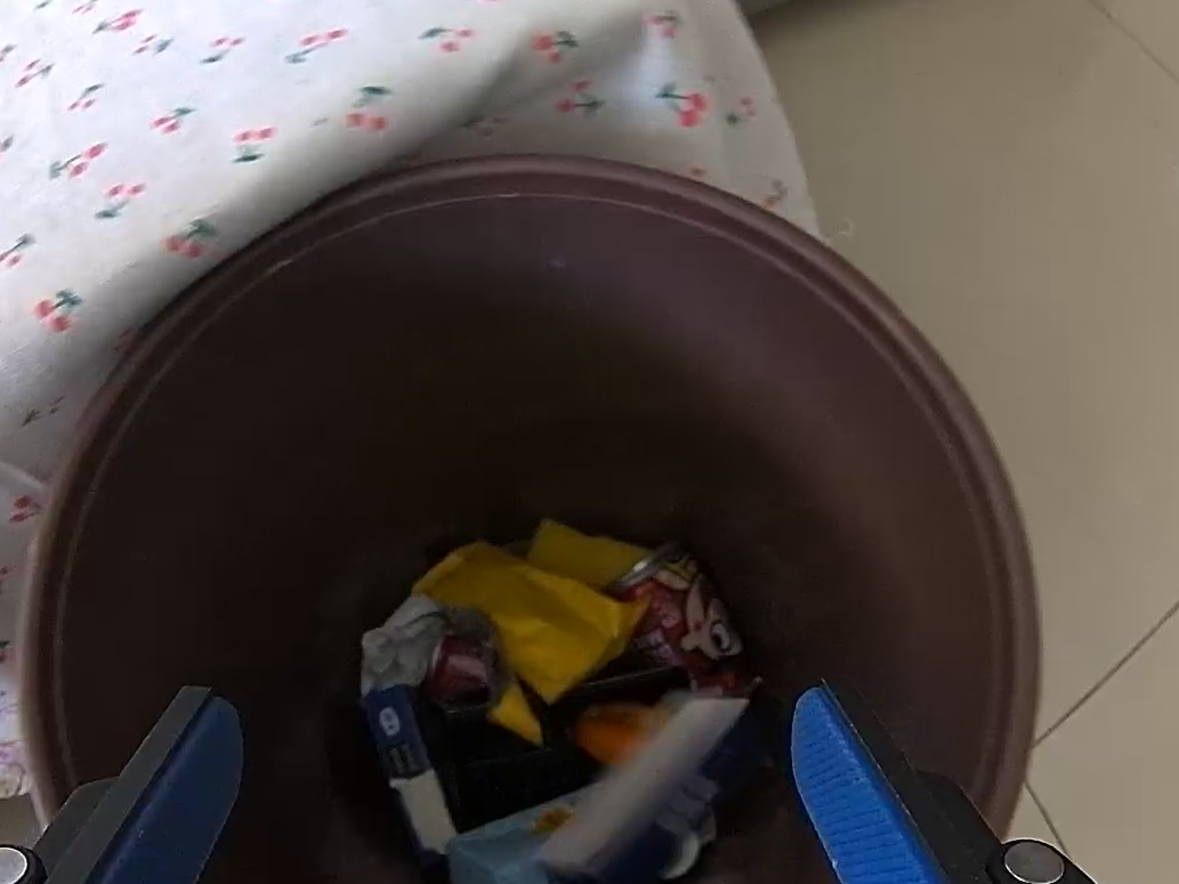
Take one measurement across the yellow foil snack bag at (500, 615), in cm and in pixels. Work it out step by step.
True size ≈ 10.1 cm
Opposite edges: (416, 582), (611, 660)
Size in the image = √((611 - 416)² + (660 - 582)²) = 210 px
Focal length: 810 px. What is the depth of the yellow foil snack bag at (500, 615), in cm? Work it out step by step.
Distance from the camera = focal length · true size / size in the image = 810 · 10.1 / 210 = 39.0 cm
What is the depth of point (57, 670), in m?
0.186
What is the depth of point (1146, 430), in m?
0.408
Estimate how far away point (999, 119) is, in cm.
50.6
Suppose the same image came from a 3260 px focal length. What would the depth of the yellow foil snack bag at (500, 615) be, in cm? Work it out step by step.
Distance from the camera = focal length · true size / size in the image = 3260 · 10.1 / 210 = 156.8 cm
